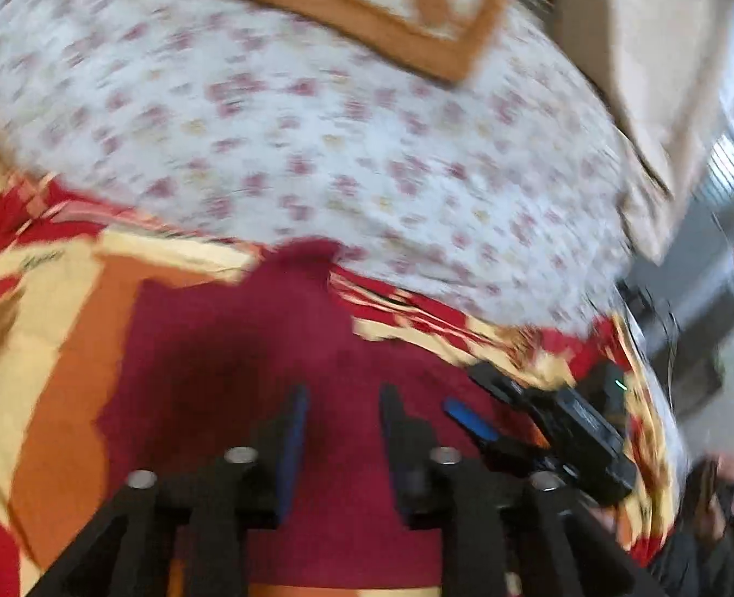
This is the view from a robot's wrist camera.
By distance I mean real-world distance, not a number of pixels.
spatial distance pixel (257, 31) to pixel (92, 397): 435mm
pixel (92, 397) distance from viewpoint: 174mm
range to pixel (257, 31): 306mm
distance between pixel (496, 320) and pixel (78, 156): 707mm
pixel (404, 290) to pixel (153, 62) straight line: 478mm
